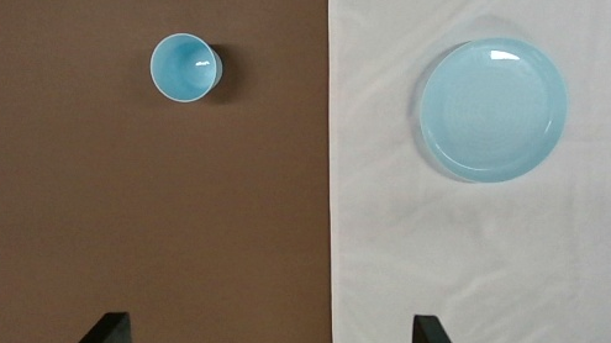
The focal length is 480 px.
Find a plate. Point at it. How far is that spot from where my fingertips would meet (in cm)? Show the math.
Where the fingertips would meet: pixel (271, 342), depth ≈ 16.4 cm
Plate: pixel (493, 100), depth ≈ 60.8 cm
Ahead = object depth - fingertip depth = 60.8 - 16.4 = 44.4 cm
Right of the fingertips ≈ 25.5 cm
Down from the fingertips ≈ -14.1 cm
Distance = sqrt(ahead^2 + right^2 + down^2) = sqrt(44.4^2 + 25.5^2 + (-14.1)^2) = 53.1 cm
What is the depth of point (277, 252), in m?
0.66
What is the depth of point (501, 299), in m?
0.66
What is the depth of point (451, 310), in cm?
66.8
